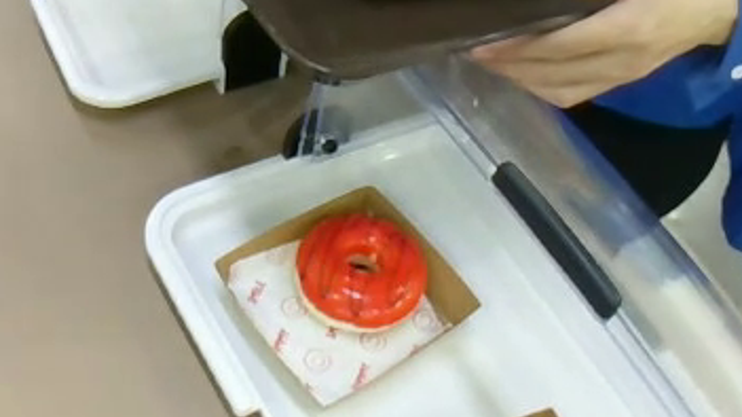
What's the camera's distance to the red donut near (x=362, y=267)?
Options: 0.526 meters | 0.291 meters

0.526 meters

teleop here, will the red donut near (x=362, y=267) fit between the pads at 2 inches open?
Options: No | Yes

No

